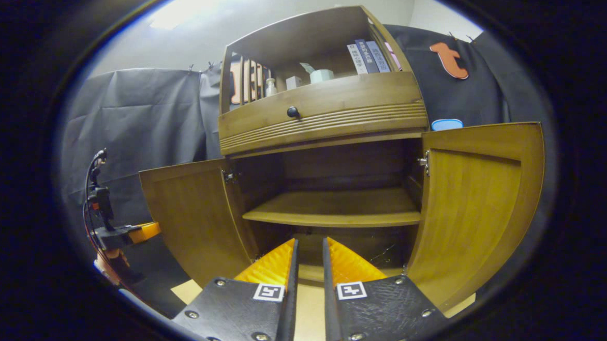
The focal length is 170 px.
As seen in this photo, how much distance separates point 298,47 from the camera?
1.900 feet

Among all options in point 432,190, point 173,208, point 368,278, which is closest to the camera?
point 368,278

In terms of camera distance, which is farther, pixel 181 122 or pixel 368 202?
pixel 181 122

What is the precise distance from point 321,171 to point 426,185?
18.74 inches

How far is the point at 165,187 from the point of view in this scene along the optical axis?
0.976 feet

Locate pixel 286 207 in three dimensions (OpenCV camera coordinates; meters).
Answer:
(-0.057, 0.139, 0.536)

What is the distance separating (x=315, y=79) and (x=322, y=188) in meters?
0.474

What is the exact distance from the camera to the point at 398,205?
0.397m

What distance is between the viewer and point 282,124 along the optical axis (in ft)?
1.165

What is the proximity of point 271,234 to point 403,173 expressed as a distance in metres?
0.585

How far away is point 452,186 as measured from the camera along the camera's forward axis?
157 mm

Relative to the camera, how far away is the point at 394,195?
0.479 meters

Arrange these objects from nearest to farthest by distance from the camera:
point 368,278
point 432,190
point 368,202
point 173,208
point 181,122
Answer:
point 368,278 < point 432,190 < point 173,208 < point 368,202 < point 181,122

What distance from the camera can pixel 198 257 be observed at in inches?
13.16

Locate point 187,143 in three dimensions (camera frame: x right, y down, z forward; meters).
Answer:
(-0.684, -0.177, 0.795)

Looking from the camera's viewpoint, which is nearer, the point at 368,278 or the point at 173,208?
the point at 368,278

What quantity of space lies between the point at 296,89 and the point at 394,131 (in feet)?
0.763

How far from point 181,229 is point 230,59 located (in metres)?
0.722

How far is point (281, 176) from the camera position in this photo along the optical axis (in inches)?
29.18

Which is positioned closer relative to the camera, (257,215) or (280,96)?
(280,96)

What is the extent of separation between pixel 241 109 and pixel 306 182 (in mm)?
449

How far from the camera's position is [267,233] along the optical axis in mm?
610

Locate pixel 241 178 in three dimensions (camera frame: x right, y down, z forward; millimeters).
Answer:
(-204, 30, 526)
